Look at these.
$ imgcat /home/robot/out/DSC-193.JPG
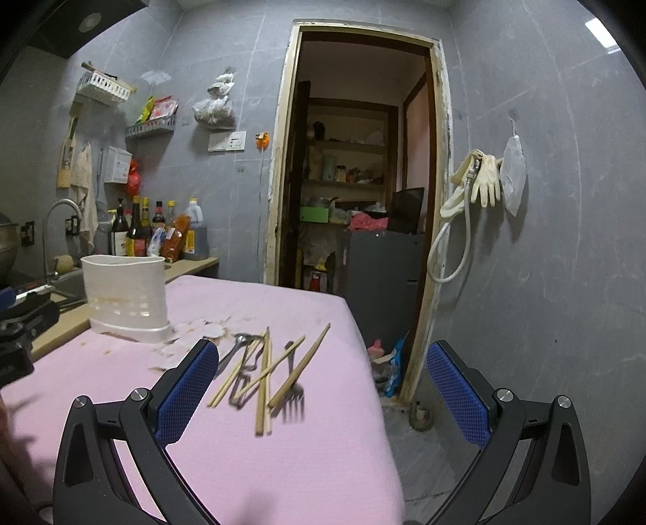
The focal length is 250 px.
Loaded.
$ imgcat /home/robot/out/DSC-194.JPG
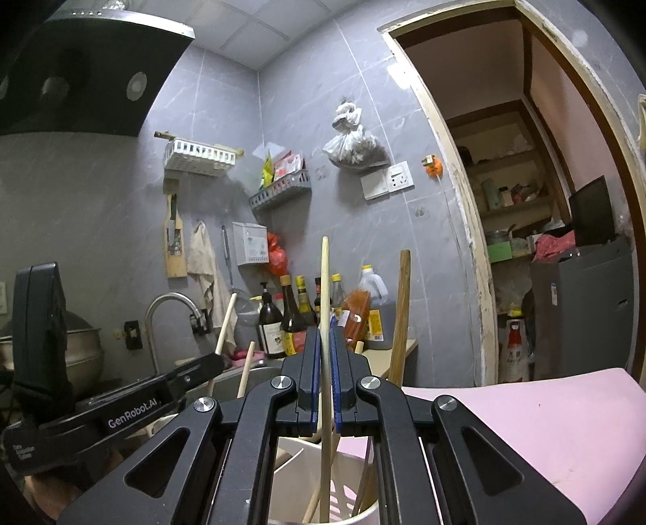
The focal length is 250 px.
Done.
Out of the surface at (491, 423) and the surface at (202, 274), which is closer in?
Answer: The surface at (491, 423) sits closer.
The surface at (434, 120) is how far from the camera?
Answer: Its depth is about 63.4 centimetres.
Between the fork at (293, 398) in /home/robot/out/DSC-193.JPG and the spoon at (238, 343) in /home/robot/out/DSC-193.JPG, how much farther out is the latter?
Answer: Something like 11.2 centimetres.
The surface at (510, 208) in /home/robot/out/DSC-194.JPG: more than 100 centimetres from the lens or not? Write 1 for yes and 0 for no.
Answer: 1
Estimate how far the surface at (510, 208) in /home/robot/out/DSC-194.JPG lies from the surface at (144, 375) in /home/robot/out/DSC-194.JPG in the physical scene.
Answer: That's roughly 227.5 centimetres.
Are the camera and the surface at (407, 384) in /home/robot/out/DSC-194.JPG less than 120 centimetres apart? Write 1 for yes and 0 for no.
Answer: 1
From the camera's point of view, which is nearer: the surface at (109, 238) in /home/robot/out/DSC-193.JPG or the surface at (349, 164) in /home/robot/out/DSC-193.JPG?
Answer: Going with the surface at (109, 238) in /home/robot/out/DSC-193.JPG.
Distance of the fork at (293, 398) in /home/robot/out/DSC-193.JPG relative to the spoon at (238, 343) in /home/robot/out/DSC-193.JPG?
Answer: That's roughly 15.1 centimetres.
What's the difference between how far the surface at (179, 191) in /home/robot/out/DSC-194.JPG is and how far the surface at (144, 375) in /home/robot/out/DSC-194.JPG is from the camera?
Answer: by 20.1 centimetres
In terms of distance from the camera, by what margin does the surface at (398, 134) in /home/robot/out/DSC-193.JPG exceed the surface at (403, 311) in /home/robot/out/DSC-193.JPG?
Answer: 53.8 centimetres, approximately.
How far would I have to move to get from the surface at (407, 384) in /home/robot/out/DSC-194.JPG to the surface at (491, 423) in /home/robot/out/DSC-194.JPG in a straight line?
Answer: About 55.2 centimetres, straight-line.
